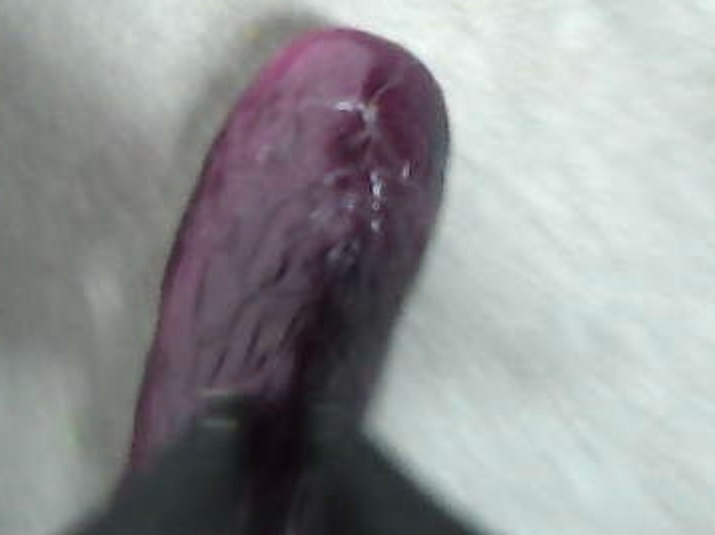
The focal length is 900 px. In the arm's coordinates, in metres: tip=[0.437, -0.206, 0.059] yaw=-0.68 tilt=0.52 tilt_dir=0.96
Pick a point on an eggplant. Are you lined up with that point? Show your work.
Eggplant: pixel (300, 260)
Where the gripper would land: (274, 423)
Gap right in the image ≈ 0.003 m
Gap up in the image ≈ 0.025 m
Image right, in the arm's axes = (cos(yaw), sin(yaw)) = (cos(-0.68), sin(-0.68)) = (0.778, -0.629)
Image up, in the arm's axes = (-sin(yaw), cos(yaw)) = (0.629, 0.778)
Move = gap right · image right + gap up · image up = 0.003 · (0.778, -0.629) + 0.025 · (0.629, 0.778) = (0.018, 0.018) m
Goal = tip + move = (0.437, -0.206) + (0.018, 0.018) = (0.455, -0.188) m
Length of the move = √(0.018² + 0.018²) = 0.025 m
Lined up (within 0.02 m)? 0.025 ≥ 0.02, so no
